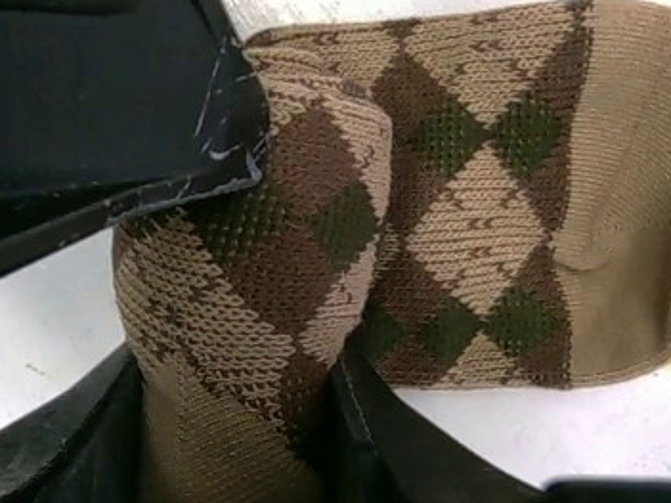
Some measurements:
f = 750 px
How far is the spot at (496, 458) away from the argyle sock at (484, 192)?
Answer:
2.7 in
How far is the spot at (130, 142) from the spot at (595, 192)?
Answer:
3.8 in
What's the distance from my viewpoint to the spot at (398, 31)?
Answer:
5.8 in
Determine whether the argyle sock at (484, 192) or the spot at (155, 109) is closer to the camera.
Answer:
the spot at (155, 109)
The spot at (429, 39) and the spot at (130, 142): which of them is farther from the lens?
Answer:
the spot at (429, 39)
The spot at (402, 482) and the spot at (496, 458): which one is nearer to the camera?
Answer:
the spot at (402, 482)
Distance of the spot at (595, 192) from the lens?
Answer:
5.7 in
